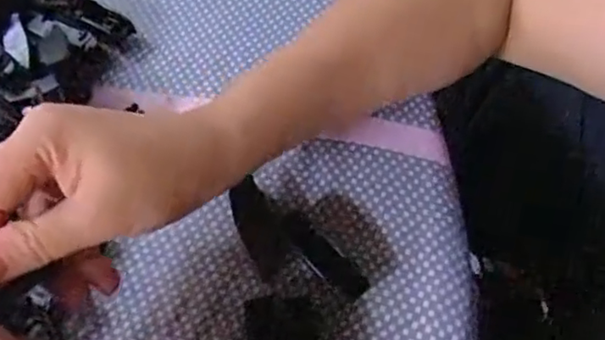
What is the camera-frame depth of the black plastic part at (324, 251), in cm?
30.9
